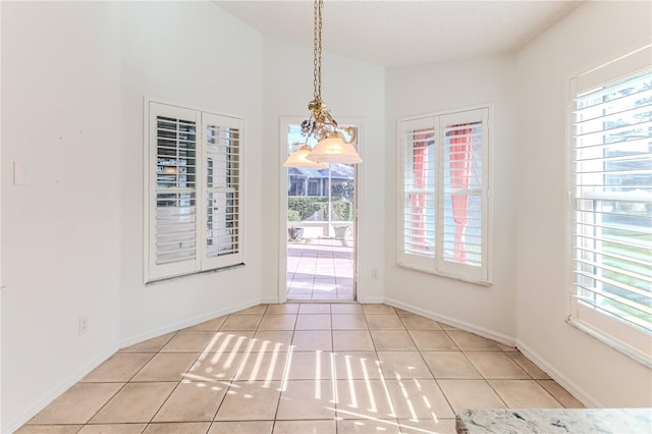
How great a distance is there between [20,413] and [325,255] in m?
5.74

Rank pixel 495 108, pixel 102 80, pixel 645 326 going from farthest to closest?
pixel 495 108 > pixel 102 80 > pixel 645 326

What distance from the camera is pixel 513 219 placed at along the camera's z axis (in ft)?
9.62

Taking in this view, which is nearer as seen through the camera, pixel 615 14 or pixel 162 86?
pixel 615 14

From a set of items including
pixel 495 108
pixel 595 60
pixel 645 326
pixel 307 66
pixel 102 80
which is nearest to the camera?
pixel 645 326

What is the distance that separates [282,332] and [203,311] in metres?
0.92

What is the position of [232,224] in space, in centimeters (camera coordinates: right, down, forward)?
(-106, 9, 360)

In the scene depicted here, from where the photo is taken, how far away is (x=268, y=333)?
10.1 feet

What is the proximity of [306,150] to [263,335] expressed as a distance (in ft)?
6.11

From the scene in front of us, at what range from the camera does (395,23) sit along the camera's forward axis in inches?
113

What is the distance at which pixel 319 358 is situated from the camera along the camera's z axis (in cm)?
262

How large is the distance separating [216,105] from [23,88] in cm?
166

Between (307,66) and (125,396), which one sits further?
(307,66)

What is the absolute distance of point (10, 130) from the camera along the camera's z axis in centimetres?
178

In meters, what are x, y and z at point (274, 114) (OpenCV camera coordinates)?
(-0.62, -1.23, 3.80)

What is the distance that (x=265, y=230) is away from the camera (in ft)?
12.6

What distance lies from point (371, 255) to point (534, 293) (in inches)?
68.7

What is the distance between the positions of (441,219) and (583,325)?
153cm

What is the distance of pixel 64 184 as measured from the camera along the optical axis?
2184 mm

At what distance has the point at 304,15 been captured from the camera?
3119 mm

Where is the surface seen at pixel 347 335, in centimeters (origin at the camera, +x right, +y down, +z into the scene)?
(21, 115, 306)

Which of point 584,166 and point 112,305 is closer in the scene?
point 584,166

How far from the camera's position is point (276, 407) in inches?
79.0
